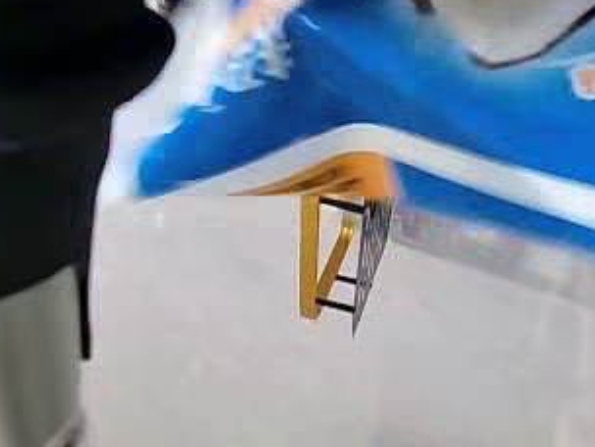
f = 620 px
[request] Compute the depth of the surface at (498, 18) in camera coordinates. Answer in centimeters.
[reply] 10.6
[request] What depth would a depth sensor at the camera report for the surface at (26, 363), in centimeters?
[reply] 7.9
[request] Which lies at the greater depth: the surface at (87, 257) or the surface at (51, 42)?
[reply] surface at (87, 257)
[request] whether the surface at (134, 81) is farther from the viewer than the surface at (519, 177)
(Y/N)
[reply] N
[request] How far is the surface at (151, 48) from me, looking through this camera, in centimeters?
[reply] 7.3
